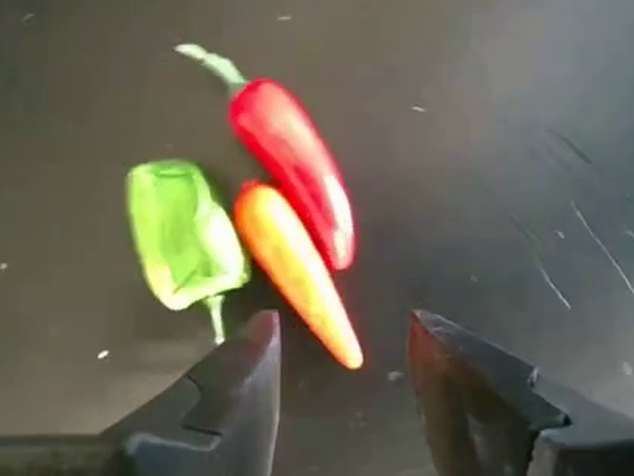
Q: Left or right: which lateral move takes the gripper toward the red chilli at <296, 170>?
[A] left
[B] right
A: A
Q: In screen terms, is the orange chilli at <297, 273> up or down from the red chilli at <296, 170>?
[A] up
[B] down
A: B
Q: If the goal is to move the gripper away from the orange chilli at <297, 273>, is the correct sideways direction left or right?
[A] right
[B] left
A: A
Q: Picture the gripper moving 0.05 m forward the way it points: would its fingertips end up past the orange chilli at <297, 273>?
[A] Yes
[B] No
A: A
